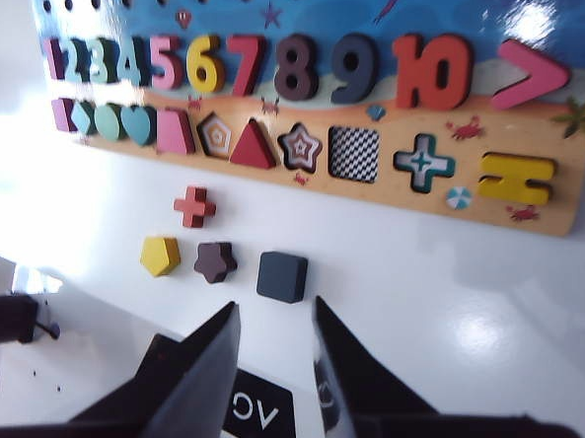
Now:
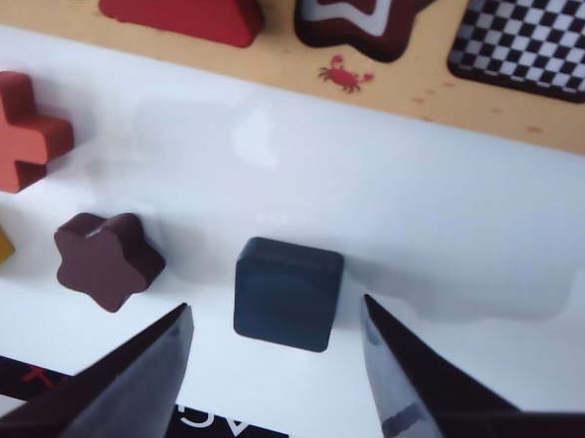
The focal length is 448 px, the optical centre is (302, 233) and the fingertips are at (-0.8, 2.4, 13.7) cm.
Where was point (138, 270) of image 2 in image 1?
[225, 262]
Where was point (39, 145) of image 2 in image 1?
[202, 208]
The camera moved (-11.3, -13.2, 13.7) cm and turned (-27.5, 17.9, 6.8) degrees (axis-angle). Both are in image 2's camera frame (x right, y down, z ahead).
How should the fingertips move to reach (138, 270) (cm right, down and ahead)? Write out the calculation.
Same point in image 1: (225, 262)
Lens distortion: small
Corrected for the turn = (225, 262) rotated by (27.5, -17.9, -6.8) degrees = (40, 45)
Disparity in y = 45 - 270 = -225 px
Pixels from centre = 45 - 233 = -188 px
Depth = (focal length · move down - pixels from centre · move ahead) / disparity = (448 · (-13.2) - (-188) · 13.7) / (-225) = (-5913.6 - (-2575.6)) / (-225) = -3338 / (-225) = 14.8 cm
Right of the camera = (x - centre x) · depth / focal length = (138 - 302) · 14.8 / 448 = -5.4 cm
Down from the camera = (y - centre y) · depth / focal length = (270 - 233) · 14.8 / 448 = 1.2 cm
From the fingertips = (right, down, depth) - fingertips = (-5.4, 1.2, 14.8) - (-0.8, 2.4, 13.7) = (-4.6, -1.2, 1.1) cm
Would the fingertips close on that exact spot? no
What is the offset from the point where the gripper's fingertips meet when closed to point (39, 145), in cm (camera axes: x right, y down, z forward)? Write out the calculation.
Same point in image 1: (202, 208)
Lens distortion: small
Corrected for the turn = (202, 208) rotated by (27.5, -17.9, -6.8) degrees = (-16, -30)
Disparity in y = -30 - 145 = -175 px
Pixels from centre = -30 - 233 = -263 px
Depth = (focal length · move down - pixels from centre · move ahead) / disparity = (448 · (-13.2) - (-263) · 13.7) / (-175) = (-5913.6 - (-3603.1)) / (-175) = -2310.5 / (-175) = 13.2 cm
Right of the camera = (x - centre x) · depth / focal length = (39 - 302) · 13.2 / 448 = -7.7 cm
Down from the camera = (y - centre y) · depth / focal length = (145 - 233) · 13.2 / 448 = -2.6 cm
From the fingertips = (right, down, depth) - fingertips = (-7.7, -2.6, 13.2) - (-0.8, 2.4, 13.7) = (-6.9, -5.0, -0.5) cm
Would the fingertips close on that exact spot? no
